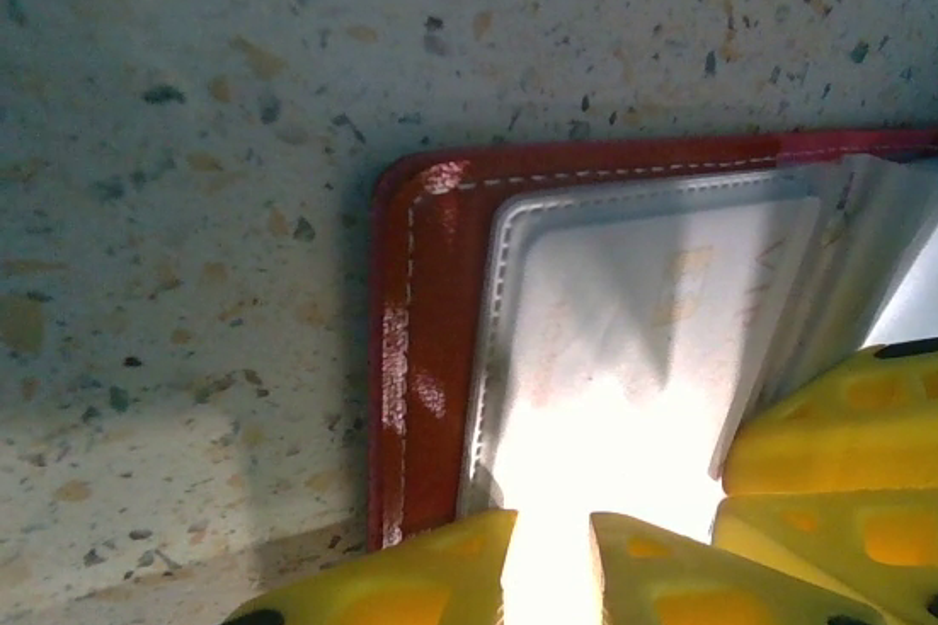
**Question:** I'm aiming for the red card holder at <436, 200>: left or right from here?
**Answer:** Left

